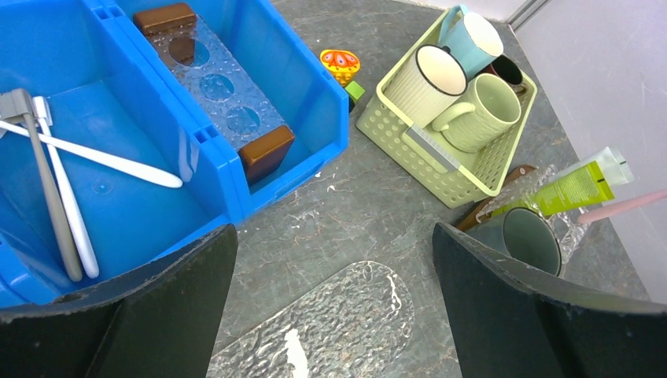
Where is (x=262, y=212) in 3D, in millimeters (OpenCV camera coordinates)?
(-88, 25, 390)

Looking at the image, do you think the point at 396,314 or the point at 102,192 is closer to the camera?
the point at 102,192

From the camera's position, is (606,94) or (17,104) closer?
(17,104)

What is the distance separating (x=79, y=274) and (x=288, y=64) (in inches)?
11.20

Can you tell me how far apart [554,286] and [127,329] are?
0.316 ft

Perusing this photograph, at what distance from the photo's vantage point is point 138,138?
1.183 feet

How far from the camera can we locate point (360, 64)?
548 millimetres

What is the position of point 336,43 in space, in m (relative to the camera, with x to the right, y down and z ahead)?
(-0.004, -0.235, 0.544)

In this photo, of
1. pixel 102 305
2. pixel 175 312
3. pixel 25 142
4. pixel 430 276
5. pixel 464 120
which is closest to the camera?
pixel 102 305

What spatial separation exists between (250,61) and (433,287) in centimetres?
36.9

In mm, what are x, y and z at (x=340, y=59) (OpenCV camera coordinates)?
(2, -188, 489)

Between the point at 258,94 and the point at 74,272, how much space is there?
234 millimetres

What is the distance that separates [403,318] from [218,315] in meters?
0.33

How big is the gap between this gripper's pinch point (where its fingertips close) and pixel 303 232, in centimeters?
25.6

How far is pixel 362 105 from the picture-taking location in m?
0.52

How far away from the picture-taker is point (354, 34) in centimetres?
57.1

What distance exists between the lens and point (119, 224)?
32.4 cm

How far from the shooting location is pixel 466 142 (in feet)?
1.77

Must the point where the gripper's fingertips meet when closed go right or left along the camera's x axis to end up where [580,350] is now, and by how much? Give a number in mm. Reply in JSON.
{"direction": "right", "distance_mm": 45}

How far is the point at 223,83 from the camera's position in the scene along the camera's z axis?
0.35 metres

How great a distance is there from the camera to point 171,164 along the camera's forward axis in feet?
1.16

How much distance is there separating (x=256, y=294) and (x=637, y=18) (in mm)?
839

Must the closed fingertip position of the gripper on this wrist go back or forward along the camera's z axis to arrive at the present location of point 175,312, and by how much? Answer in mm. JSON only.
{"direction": "back", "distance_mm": 57}

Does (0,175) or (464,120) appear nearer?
(0,175)

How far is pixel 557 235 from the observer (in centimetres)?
41.7

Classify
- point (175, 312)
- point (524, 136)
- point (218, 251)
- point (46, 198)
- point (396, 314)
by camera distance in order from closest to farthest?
1. point (175, 312)
2. point (218, 251)
3. point (46, 198)
4. point (396, 314)
5. point (524, 136)

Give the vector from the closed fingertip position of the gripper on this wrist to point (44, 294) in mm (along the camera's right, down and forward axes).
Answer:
(-182, 47, 62)
